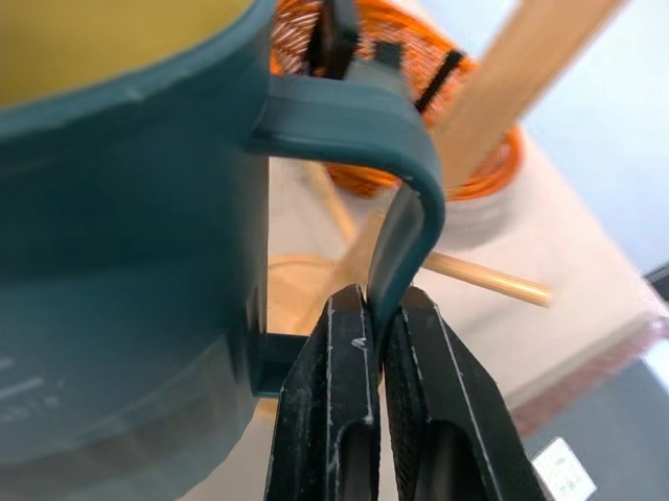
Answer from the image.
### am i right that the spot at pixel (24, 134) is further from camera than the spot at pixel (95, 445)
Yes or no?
no

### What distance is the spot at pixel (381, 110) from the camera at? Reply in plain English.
The camera is separated from the spot at pixel (381, 110) by 6.5 centimetres.

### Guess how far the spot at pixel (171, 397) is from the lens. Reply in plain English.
From the viewpoint of this photo, the spot at pixel (171, 397) is 7.6 centimetres away.

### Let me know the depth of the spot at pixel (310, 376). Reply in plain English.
The spot at pixel (310, 376) lies at roughly 6.7 centimetres from the camera.

